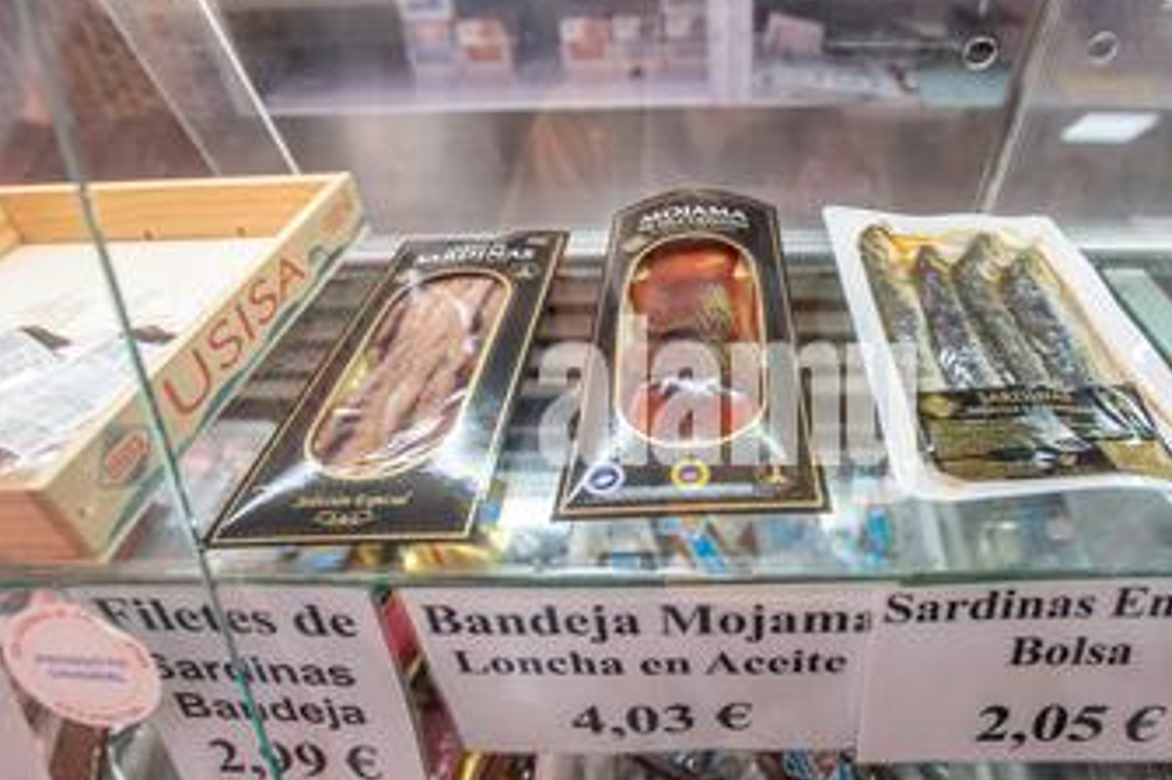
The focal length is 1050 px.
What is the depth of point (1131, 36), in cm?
52.6
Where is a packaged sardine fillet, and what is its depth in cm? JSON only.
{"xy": [1012, 362], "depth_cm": 39.6}
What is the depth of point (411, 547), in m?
0.34
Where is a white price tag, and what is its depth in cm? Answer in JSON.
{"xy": [648, 666], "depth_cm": 36.2}
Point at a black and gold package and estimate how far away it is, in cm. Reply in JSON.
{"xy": [404, 403], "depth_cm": 38.7}
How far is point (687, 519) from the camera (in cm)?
34.6
